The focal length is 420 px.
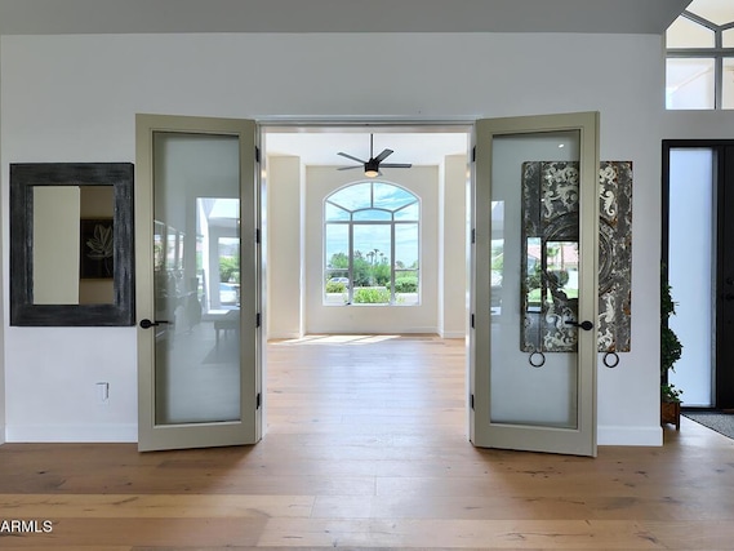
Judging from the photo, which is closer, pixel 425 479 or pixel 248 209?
pixel 425 479

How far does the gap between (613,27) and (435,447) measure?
129 inches

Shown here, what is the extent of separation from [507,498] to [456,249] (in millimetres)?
5919

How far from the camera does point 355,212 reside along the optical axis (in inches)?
338

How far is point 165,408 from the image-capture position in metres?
3.06

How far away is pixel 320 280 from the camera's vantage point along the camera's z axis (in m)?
8.40

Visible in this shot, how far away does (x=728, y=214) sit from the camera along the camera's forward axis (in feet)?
12.1

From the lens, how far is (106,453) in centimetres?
294

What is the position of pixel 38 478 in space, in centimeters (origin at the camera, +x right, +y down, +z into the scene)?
(-202, 124, 257)

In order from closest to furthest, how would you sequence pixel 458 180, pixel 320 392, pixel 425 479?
pixel 425 479
pixel 320 392
pixel 458 180

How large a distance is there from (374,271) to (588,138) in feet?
19.8

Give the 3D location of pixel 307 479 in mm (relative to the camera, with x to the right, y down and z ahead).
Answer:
(-363, 1247, 2556)

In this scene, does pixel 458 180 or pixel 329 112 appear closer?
pixel 329 112

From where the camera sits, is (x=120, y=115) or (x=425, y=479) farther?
(x=120, y=115)

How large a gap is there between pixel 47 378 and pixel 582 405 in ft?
12.7

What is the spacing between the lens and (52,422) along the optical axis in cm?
313

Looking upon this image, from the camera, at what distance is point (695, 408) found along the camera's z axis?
147 inches

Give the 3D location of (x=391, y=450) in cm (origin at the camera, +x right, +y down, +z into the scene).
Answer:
(17, 124, 294)

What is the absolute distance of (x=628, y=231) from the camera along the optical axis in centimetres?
306

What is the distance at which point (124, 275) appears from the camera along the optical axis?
3102mm

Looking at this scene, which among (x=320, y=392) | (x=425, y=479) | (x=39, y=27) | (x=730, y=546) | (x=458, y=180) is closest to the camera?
(x=730, y=546)

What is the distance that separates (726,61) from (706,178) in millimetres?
1079

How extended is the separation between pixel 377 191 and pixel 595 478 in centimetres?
677
